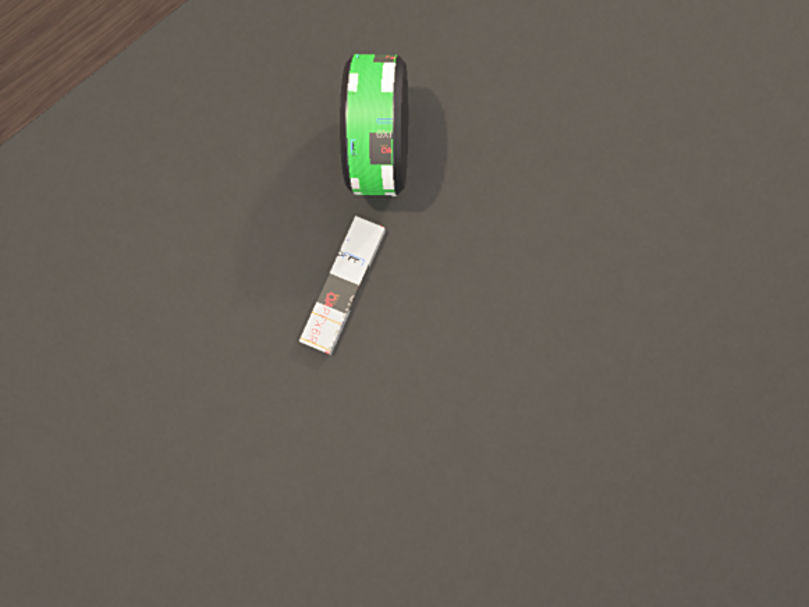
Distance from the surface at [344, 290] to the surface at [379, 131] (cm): 11
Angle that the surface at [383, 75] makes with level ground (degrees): 21
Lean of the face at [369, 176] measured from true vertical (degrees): 24
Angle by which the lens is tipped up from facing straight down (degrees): 10
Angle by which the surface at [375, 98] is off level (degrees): 0
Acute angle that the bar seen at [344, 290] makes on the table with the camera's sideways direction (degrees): 67
